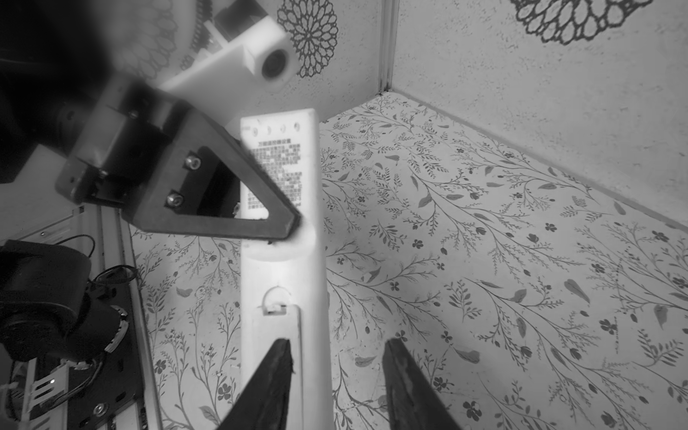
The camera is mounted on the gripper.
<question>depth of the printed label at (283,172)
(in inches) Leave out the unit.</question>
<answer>5.7</answer>
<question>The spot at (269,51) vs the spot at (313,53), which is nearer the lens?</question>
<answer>spot at (269,51)</answer>
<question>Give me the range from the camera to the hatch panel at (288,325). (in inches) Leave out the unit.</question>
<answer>5.2</answer>
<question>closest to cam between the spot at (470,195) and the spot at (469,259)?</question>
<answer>spot at (469,259)</answer>
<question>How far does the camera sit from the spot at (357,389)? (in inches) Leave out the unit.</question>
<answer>11.4</answer>
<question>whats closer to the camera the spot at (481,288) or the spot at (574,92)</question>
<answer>spot at (481,288)</answer>
